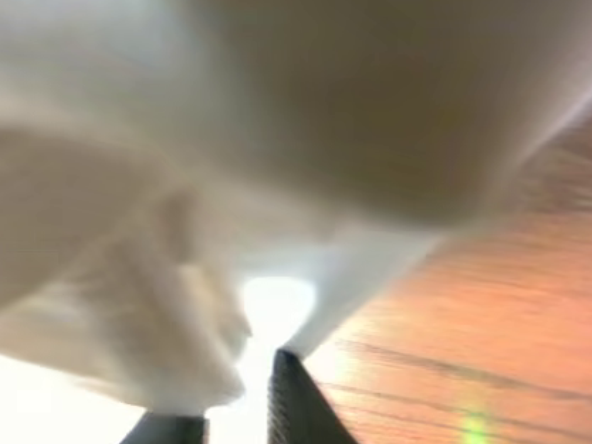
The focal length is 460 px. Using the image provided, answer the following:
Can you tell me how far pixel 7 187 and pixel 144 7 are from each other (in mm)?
48

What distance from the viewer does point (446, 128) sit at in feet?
0.232

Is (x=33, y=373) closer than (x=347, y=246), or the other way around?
(x=347, y=246)

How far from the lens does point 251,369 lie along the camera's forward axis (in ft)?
0.406

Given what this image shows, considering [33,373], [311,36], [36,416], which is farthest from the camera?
[36,416]

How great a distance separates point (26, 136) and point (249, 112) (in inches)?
1.57

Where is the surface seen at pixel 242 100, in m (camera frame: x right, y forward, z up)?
(-0.008, 0.068, 0.018)

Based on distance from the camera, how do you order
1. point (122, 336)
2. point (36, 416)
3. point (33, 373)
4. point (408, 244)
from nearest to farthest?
point (408, 244) → point (122, 336) → point (33, 373) → point (36, 416)

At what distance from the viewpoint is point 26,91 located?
0.225 ft

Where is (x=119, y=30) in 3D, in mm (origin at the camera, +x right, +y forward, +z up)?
(-25, 62, 27)

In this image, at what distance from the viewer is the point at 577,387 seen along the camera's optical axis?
117 mm

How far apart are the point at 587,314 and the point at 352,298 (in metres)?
0.045

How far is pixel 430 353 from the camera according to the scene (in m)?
0.112

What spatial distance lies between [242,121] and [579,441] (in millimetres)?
129

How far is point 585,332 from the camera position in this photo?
0.335ft

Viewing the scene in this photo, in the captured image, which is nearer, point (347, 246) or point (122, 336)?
point (347, 246)

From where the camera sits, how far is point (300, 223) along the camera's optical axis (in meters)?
0.085

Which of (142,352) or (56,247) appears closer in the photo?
(56,247)

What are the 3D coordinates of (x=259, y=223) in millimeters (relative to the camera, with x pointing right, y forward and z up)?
(-7, 86, 0)

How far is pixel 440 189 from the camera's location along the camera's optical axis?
7.9 centimetres

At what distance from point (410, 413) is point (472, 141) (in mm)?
89

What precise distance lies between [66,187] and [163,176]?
0.020 meters

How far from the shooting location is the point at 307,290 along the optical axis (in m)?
0.098
